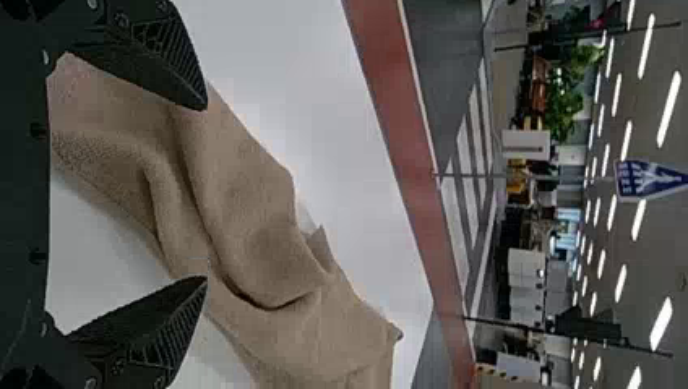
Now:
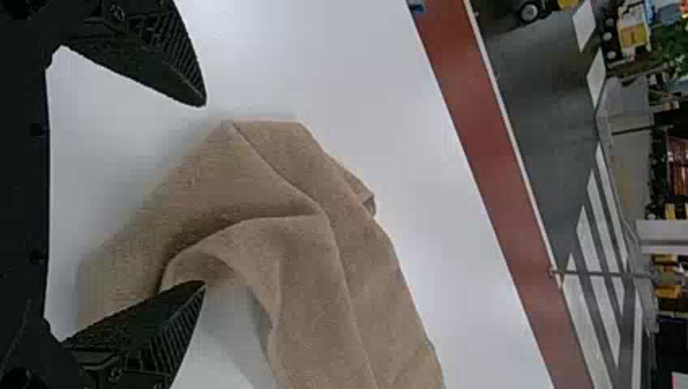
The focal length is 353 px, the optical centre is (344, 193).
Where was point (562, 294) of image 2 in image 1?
[439, 193]
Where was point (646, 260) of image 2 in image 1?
[505, 163]
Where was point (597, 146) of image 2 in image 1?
[481, 61]
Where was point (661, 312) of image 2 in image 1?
[508, 204]
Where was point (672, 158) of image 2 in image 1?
[536, 76]
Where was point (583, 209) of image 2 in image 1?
[464, 120]
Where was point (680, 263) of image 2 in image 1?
[527, 165]
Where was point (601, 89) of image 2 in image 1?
[490, 5]
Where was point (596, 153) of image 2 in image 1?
[479, 67]
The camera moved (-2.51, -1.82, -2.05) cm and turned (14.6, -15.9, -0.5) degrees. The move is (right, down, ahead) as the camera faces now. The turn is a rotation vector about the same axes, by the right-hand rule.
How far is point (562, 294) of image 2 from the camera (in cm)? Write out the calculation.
In image 1: (439, 193)
Lens distortion: small
With the camera's turn undone = (439, 193) rotated by (-14.6, 15.9, 0.5) degrees = (562, 293)
Disparity in y = 293 - 294 = -1 px, too small to triangulate
Depth ≈ 337.4 cm
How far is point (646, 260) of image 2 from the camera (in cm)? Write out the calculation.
In image 1: (505, 163)
Lens distortion: small
With the camera's turn undone = (505, 163) rotated by (-14.6, 15.9, 0.5) degrees = (648, 259)
Disparity in x = 648 - 646 = 2 px, too small to triangulate
Depth ≈ 649.3 cm
